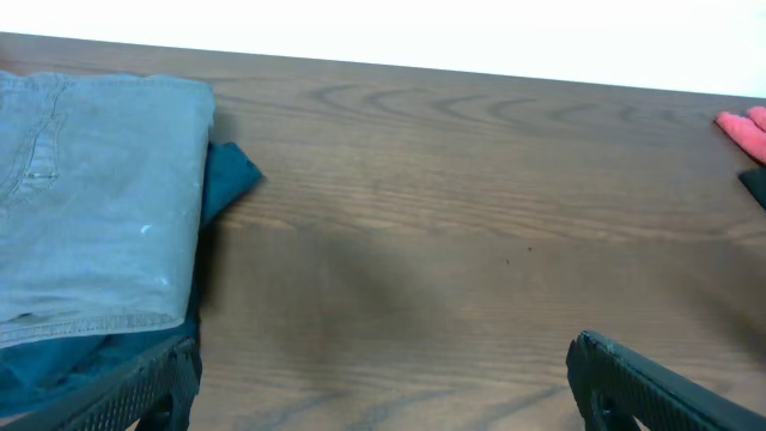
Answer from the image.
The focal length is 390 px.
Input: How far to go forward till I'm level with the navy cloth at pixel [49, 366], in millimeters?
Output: 142 millimeters
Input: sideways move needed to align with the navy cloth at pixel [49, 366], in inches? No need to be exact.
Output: Left 10 inches
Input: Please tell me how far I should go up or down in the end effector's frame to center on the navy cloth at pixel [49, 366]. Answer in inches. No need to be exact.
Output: Down 6 inches
